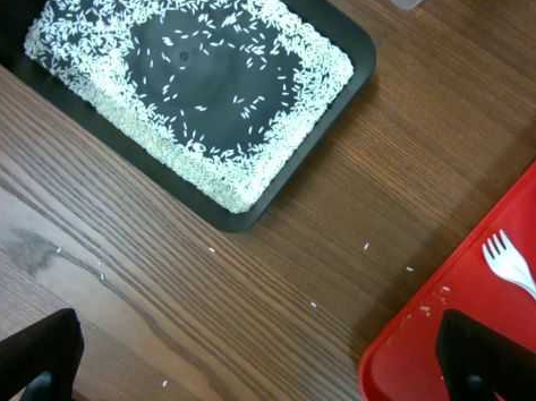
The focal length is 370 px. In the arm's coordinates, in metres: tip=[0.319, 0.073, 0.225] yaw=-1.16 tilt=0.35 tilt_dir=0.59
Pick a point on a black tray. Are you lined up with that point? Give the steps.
Black tray: at (10, 10)
Where the gripper would land: (277, 206)
Error right in the picture ≈ -0.221 m
Error up in the picture ≈ 0.162 m
Picture right, in the arm's axes = (cos(yaw), sin(yaw)) = (cos(-1.16), sin(-1.16)) = (0.399, -0.917)
Picture up, in the arm's axes = (-sin(yaw), cos(yaw)) = (0.917, 0.399)
Move = error right × picture right + error up × picture up = -0.221 × (0.399, -0.917) + 0.162 × (0.917, 0.399) = (0.060, 0.267) m
Target = tip + move = (0.319, 0.073) + (0.060, 0.267) = (0.379, 0.340) m
Distance to move = √(0.060² + 0.267²) = 0.274 m
Lined up (within 0.02 m)? 0.274 ≥ 0.02, so no
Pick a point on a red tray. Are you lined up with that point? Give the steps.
Red tray: at (399, 374)
Where the gripper would land: (277, 206)
Error right in the picture ≈ 0.116 m
Error up in the picture ≈ -0.156 m
Picture right, in the arm's axes = (cos(yaw), sin(yaw)) = (cos(-1.16), sin(-1.16)) = (0.399, -0.917)
Picture up, in the arm's axes = (-sin(yaw), cos(yaw)) = (0.917, 0.399)
Move = error right × picture right + error up × picture up = 0.116 × (0.399, -0.917) + (-0.156) × (0.917, 0.399) = (-0.097, -0.169) m
Target = tip + move = (0.319, 0.073) + (-0.097, -0.169) = (0.222, -0.096) m
Distance to move = √((-0.097)² + (-0.169)²) = 0.195 m
Lined up (within 0.02 m)? 0.195 ≥ 0.02, so no
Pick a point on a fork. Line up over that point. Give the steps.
Fork: at (504, 258)
Where the gripper would land: (277, 206)
Error right in the picture ≈ 0.198 m
Error up in the picture ≈ -0.041 m
Picture right, in the arm's axes = (cos(yaw), sin(yaw)) = (cos(-1.16), sin(-1.16)) = (0.399, -0.917)
Picture up, in the arm's axes = (-sin(yaw), cos(yaw)) = (0.917, 0.399)
Move = error right × picture right + error up × picture up = 0.198 × (0.399, -0.917) + (-0.041) × (0.917, 0.399) = (0.041, -0.198) m
Target = tip + move = (0.319, 0.073) + (0.041, -0.198) = (0.360, -0.125) m
Distance to move = √(0.041² + (-0.198)²) = 0.202 m
Lined up before the move (within 0.02 m)? 0.202 ≥ 0.02, so no
